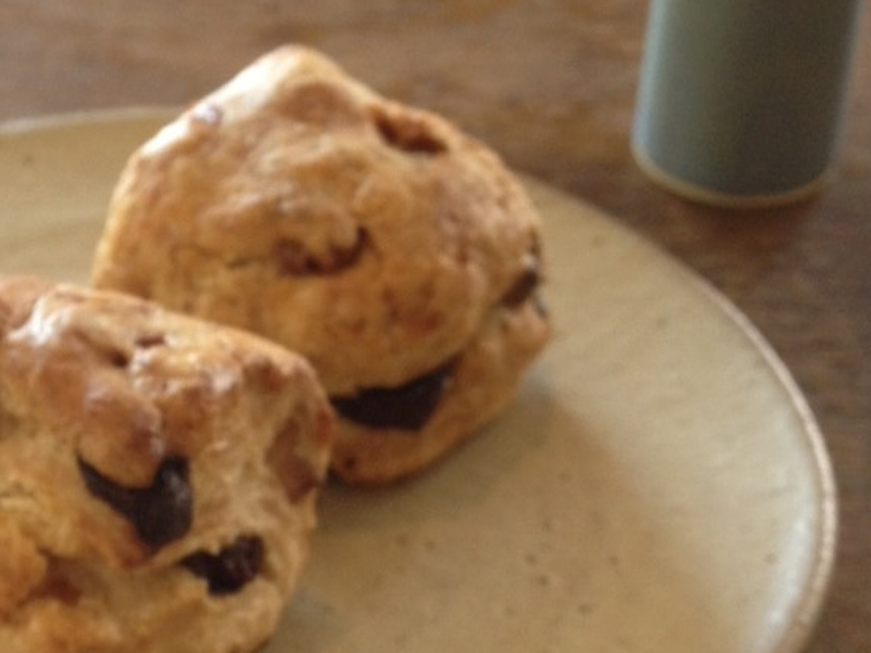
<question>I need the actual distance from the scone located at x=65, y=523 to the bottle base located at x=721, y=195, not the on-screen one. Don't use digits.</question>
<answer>One hundred eighty-two millimetres</answer>
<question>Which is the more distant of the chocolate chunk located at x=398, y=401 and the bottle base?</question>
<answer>The bottle base</answer>
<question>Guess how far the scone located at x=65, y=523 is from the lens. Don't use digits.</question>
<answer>Three hundred forty-three millimetres</answer>
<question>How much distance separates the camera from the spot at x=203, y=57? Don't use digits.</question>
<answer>Five hundred thirty millimetres</answer>
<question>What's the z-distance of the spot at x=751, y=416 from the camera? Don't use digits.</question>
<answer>Four hundred three millimetres</answer>
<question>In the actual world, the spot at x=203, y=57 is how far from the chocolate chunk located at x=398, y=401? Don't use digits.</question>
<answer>One hundred fifty-three millimetres</answer>
